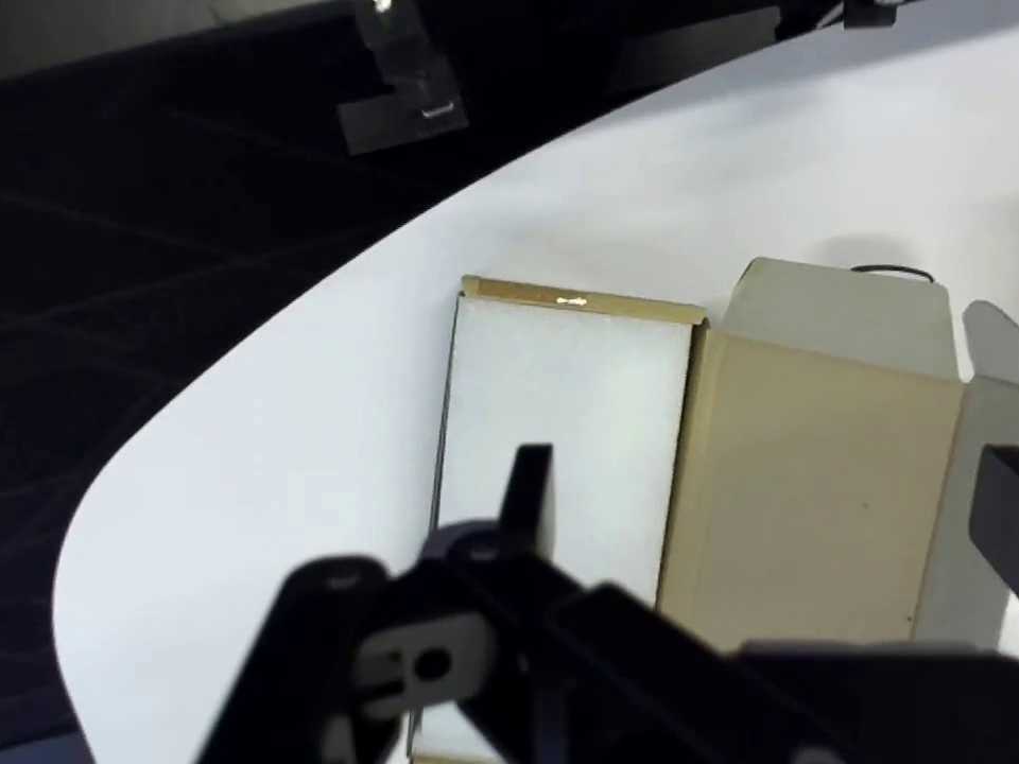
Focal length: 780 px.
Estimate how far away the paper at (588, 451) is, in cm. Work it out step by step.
Actual span ≈ 11.6 cm
Edges: (444, 432), (671, 463)
Span in the image = √((671 − 444)² + (463 − 432)²) = 229 px
Depth = focal length × actual span ÷ span in the image = 780 × 11.6 ÷ 229 = 39.5 cm
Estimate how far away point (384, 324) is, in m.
0.404
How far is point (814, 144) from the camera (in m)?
0.419
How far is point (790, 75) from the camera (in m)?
0.412
